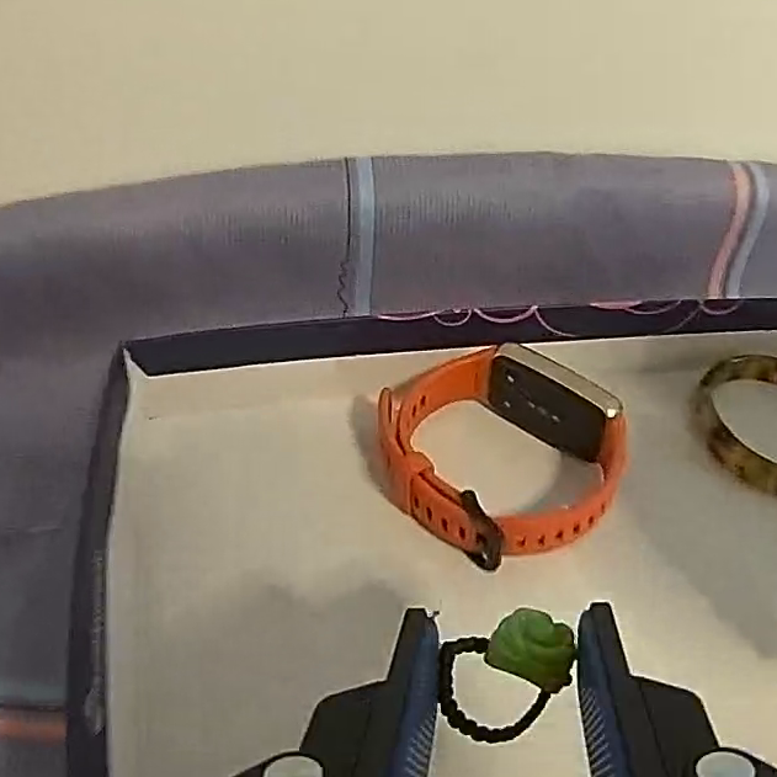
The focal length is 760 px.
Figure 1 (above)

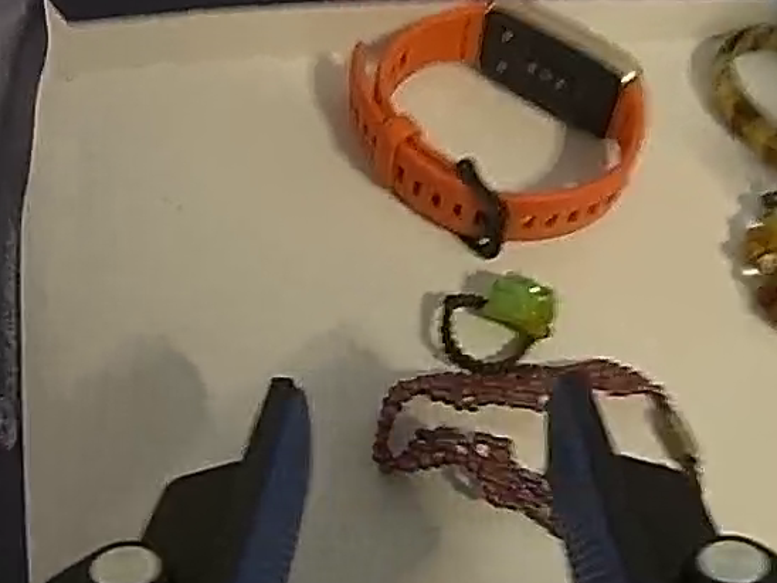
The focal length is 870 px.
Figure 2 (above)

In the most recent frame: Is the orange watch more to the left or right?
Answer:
Right
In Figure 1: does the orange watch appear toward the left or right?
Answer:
Right
